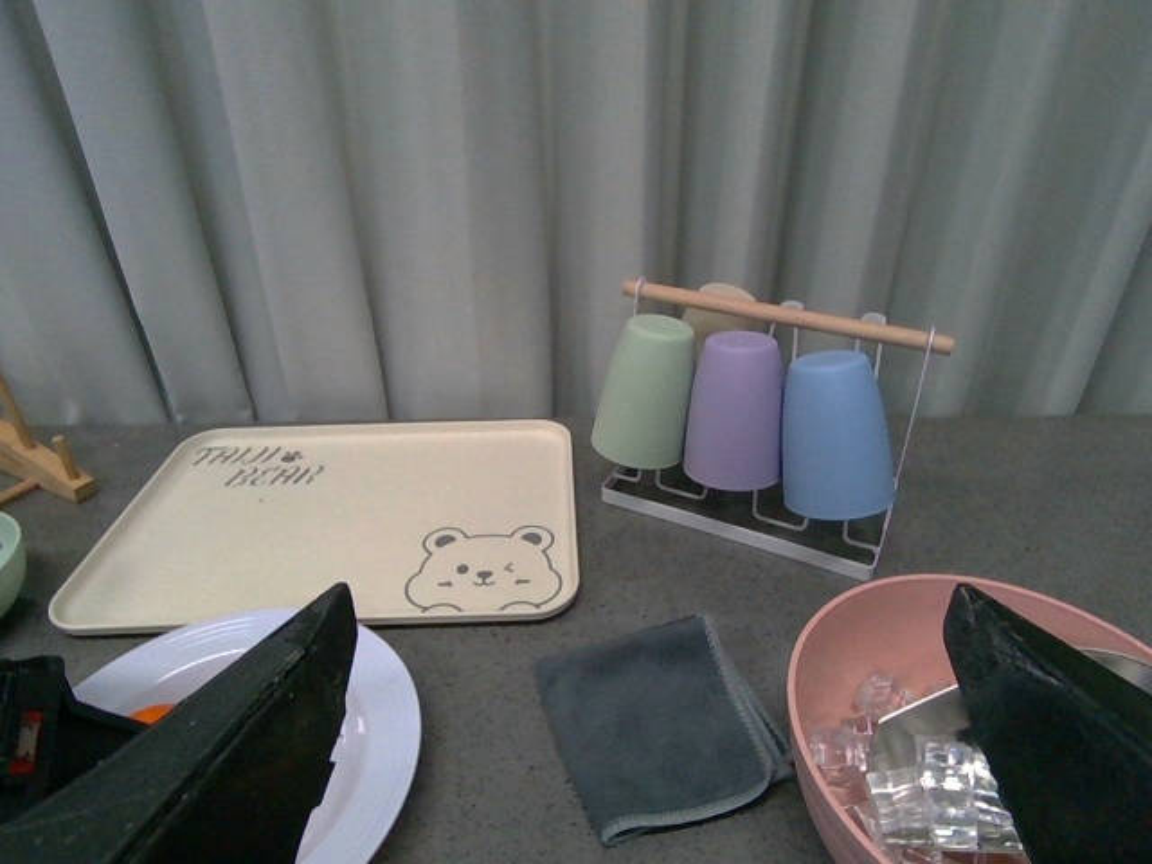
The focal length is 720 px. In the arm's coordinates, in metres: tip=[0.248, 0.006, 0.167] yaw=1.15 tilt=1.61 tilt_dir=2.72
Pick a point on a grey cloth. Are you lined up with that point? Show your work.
Grey cloth: pixel (666, 737)
Spot straight below the gripper: below the image
Gap right in the image ≈ 0.037 m
Gap up in the image ≈ 0.208 m
Image right, in the arm's axes = (cos(yaw), sin(yaw)) = (cos(1.15), sin(1.15)) = (0.408, 0.913)
Image up, in the arm's axes = (-sin(yaw), cos(yaw)) = (-0.913, 0.408)
Move = gap right * image right + gap up * image up = 0.037 * (0.408, 0.913) + 0.208 * (-0.913, 0.408) = (-0.175, 0.119) m
New position = tip + move = (0.248, 0.006) + (-0.175, 0.119) = (0.073, 0.125) m
Distance to move = sqrt((-0.175)^2 + 0.119^2) = 0.212 m
Lined up (within 0.02 m)? 0.212 >= 0.02, so no
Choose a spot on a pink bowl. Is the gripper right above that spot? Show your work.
Pink bowl: pixel (882, 625)
Spot straight below the gripper: below the image
Gap right in the image ≈ 0.158 m
Gap up in the image ≈ 0.229 m
Image right, in the arm's axes = (cos(yaw), sin(yaw)) = (cos(1.15), sin(1.15)) = (0.408, 0.913)
Image up, in the arm's axes = (-sin(yaw), cos(yaw)) = (-0.913, 0.408)
Move = gap right * image right + gap up * image up = 0.158 * (0.408, 0.913) + 0.229 * (-0.913, 0.408) = (-0.145, 0.238) m
New position = tip + move = (0.248, 0.006) + (-0.145, 0.238) = (0.103, 0.244) m
Distance to move = sqrt((-0.145)^2 + 0.238^2) = 0.279 m
Lined up (within 0.02 m)? 0.279 >= 0.02, so no
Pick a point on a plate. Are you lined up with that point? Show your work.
Plate: pixel (170, 666)
Spot straight below the gripper: below the image
Gap right in the image ≈ -0.264 m
Gap up in the image ≈ 0.242 m
Image right, in the arm's axes = (cos(yaw), sin(yaw)) = (cos(1.15), sin(1.15)) = (0.408, 0.913)
Image up, in the arm's axes = (-sin(yaw), cos(yaw)) = (-0.913, 0.408)
Move = gap right * image right + gap up * image up = -0.264 * (0.408, 0.913) + 0.242 * (-0.913, 0.408) = (-0.329, -0.142) m
New position = tip + move = (0.248, 0.006) + (-0.329, -0.142) = (-0.081, -0.136) m
Distance to move = sqrt((-0.329)^2 + (-0.142)^2) = 0.358 m
Lined up (within 0.02 m)? 0.358 >= 0.02, so no
